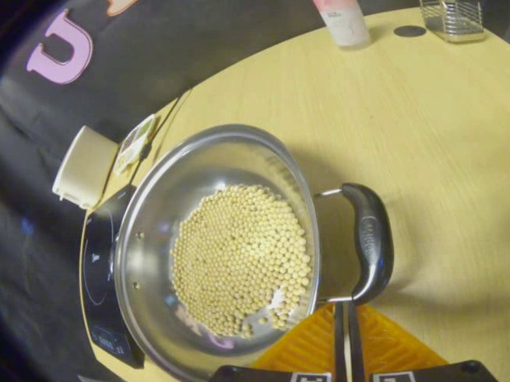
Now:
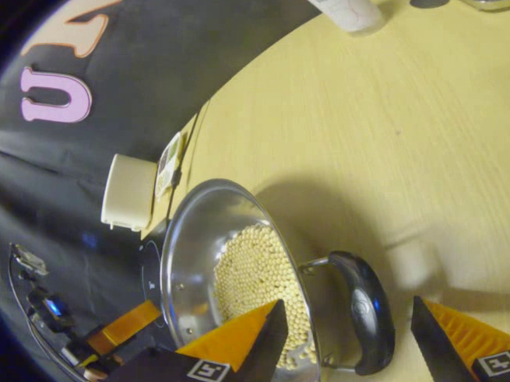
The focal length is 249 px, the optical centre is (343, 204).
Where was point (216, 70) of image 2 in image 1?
[208, 62]
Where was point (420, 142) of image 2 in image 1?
[388, 124]
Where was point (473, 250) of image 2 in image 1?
[432, 193]
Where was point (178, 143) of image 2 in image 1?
[150, 124]
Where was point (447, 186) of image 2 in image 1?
[409, 151]
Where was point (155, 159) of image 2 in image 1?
[118, 139]
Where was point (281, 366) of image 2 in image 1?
[234, 334]
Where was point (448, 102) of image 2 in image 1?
[412, 100]
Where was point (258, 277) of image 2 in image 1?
[231, 234]
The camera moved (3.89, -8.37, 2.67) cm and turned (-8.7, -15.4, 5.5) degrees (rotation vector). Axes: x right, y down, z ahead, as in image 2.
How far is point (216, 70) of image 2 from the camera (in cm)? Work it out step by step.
Same point in image 1: (208, 62)
Lens distortion: too large to triangulate
Depth by eye ≈ 40.4 cm
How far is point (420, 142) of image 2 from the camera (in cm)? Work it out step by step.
Same point in image 1: (388, 124)
Lens distortion: too large to triangulate
Depth by eye ≈ 18.4 cm
